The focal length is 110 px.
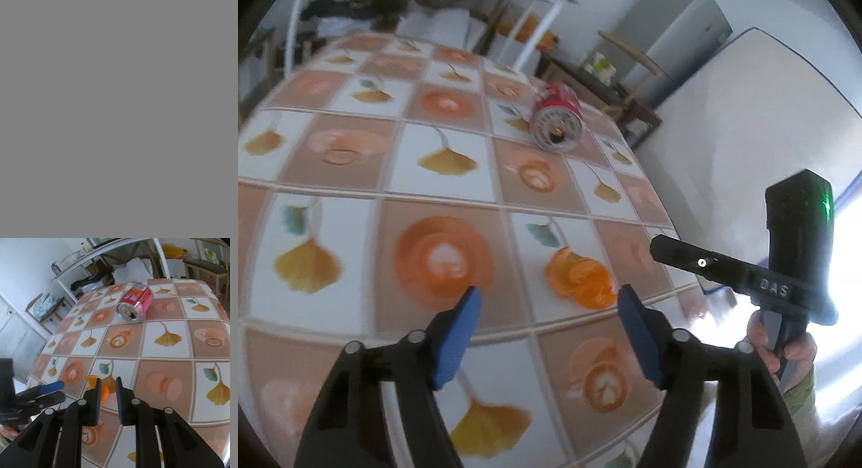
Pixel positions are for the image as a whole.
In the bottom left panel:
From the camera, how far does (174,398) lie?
126mm

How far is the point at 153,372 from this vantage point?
0.162 metres

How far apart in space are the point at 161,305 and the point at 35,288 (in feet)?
5.863

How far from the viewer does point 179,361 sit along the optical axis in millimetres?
152

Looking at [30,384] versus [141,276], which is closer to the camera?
[30,384]

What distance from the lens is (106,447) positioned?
0.117 meters

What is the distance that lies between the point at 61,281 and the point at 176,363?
1.375 meters

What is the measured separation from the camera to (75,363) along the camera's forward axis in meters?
0.253

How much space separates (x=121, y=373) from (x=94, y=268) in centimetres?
180.0

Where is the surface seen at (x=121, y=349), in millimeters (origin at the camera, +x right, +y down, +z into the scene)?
(13, -7, 218)

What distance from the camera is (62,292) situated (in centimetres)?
149.3

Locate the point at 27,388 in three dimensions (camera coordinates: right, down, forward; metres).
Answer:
(-0.313, 0.126, 0.284)

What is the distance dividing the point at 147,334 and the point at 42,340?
6.099ft

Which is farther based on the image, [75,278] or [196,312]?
[75,278]

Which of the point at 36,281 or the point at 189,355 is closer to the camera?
the point at 189,355

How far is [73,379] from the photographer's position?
226mm

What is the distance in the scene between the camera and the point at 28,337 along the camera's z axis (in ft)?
4.290
